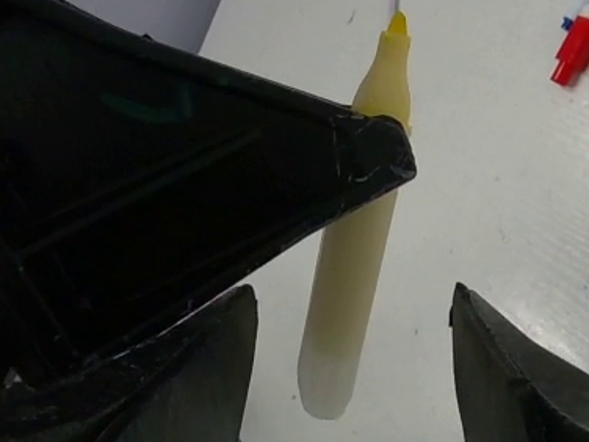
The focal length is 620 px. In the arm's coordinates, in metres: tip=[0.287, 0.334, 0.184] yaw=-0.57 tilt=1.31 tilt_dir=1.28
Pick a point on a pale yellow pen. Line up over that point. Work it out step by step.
Pale yellow pen: pixel (351, 253)
Spot straight below the gripper: (350, 303)
Error right in the image ≈ -0.001 m
Error up in the image ≈ 0.014 m
Image right, in the arm's axes = (cos(yaw), sin(yaw)) = (cos(-0.57), sin(-0.57)) = (0.842, -0.540)
Image up, in the arm's axes = (-sin(yaw), cos(yaw)) = (0.540, 0.842)
Move = error right · image right + error up · image up = -0.001 · (0.842, -0.540) + 0.014 · (0.540, 0.842) = (0.007, 0.012) m
Goal = tip + move = (0.287, 0.334) + (0.007, 0.012) = (0.294, 0.346) m
Distance to move = √(0.007² + 0.012²) = 0.014 m
Lined up already (within 0.02 m)? 0.014 < 0.02, so yes
